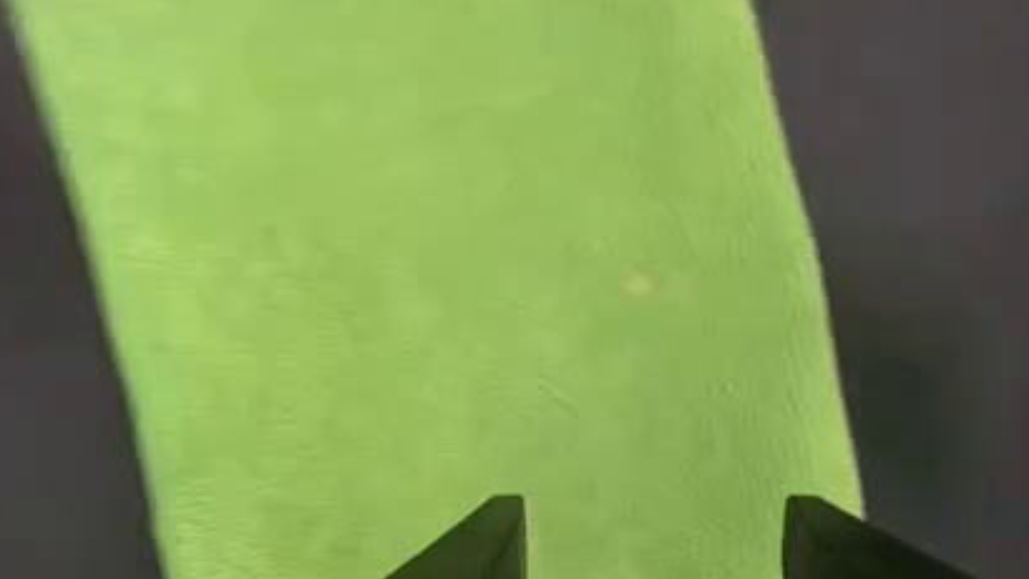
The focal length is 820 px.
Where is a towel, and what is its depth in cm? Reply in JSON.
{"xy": [418, 144], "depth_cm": 17.1}
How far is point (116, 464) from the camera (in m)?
0.19
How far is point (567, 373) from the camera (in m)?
0.17
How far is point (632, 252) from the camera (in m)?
0.17
